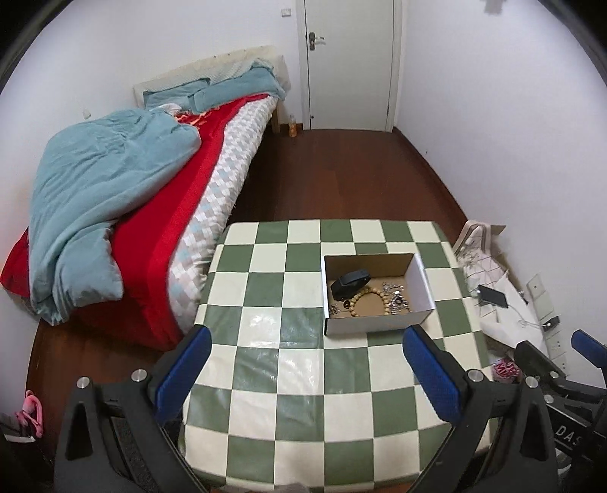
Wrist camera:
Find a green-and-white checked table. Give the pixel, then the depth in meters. (303, 379), 0.34 m
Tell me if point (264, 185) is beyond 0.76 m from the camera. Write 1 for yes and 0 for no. 1
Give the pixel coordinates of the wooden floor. (341, 170)
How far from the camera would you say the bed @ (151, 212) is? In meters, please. 0.55 m, roughly.
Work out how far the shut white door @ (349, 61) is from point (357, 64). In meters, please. roughly 0.08 m
